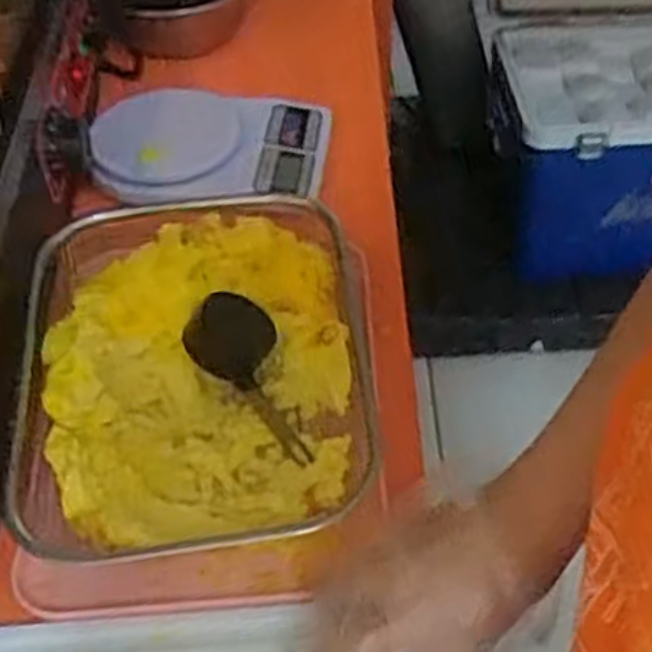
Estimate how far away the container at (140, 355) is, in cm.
65.7
